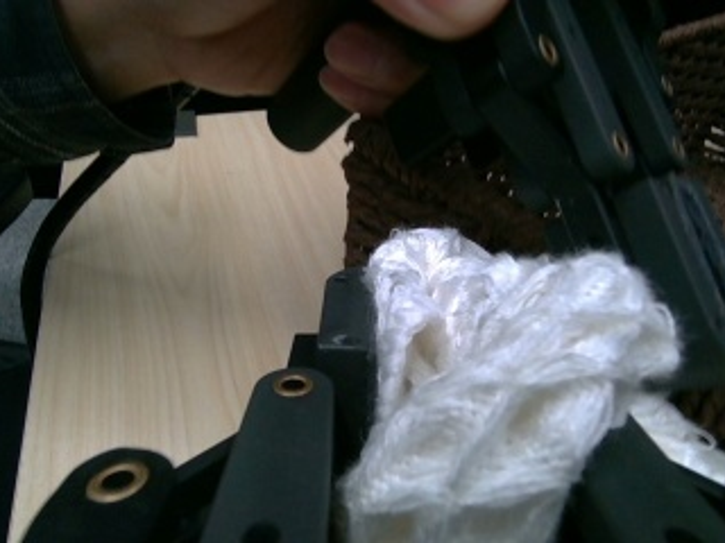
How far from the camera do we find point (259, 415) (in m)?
0.068

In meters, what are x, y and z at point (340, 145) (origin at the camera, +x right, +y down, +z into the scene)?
(-0.017, -0.101, 0.397)

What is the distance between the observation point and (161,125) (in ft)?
0.641

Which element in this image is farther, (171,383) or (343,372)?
(171,383)

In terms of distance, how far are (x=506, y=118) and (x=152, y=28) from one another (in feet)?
0.372

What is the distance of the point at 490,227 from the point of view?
125 millimetres

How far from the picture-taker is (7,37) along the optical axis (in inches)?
5.59

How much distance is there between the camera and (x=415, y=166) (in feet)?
0.419

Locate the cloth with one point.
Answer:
[510, 374]

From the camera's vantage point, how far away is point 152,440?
0.645 feet

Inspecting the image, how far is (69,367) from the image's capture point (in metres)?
0.218

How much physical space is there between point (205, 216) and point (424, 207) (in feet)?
0.689

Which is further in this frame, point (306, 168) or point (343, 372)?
point (306, 168)

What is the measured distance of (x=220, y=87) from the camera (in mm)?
164

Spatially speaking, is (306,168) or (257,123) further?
(257,123)

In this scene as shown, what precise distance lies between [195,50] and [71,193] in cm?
13.2

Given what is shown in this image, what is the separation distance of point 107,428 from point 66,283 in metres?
0.097

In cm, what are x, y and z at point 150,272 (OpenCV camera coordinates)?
(-11.7, 0.1, 27.0)
